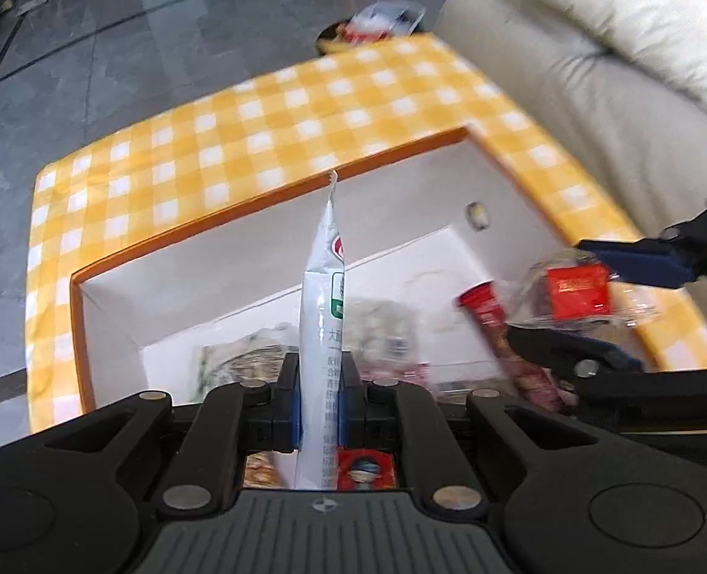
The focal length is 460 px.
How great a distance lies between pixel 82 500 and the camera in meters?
0.054

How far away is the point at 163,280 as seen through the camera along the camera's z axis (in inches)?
11.52

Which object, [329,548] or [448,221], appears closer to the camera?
[329,548]

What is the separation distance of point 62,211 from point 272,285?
0.285 meters

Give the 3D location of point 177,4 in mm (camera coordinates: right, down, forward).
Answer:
(-764, -1237, 1643)

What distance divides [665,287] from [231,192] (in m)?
0.385

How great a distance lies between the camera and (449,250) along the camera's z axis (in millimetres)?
381

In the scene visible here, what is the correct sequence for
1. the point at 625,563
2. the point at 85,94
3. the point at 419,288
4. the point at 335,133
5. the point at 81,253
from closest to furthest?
the point at 625,563, the point at 419,288, the point at 81,253, the point at 335,133, the point at 85,94

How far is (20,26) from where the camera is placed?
1.853 meters

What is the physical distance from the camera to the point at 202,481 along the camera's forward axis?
0.065 metres

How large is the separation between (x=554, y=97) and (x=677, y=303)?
38.1cm

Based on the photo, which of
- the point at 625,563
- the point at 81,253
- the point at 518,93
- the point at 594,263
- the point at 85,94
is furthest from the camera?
the point at 85,94

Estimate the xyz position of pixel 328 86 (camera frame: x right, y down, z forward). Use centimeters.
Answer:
(-2.8, -23.9, 51.2)

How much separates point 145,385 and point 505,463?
1.023ft

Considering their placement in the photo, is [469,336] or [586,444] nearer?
[586,444]

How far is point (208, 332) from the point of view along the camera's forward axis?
0.349 m

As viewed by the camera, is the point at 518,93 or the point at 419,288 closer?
the point at 419,288

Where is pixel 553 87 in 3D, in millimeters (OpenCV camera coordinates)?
(298, -285, 586)

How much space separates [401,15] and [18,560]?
107.4 centimetres

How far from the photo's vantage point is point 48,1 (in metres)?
2.015

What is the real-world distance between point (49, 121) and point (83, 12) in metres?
1.089

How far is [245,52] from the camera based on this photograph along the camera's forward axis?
1.344 meters

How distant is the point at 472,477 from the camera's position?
2.67 inches
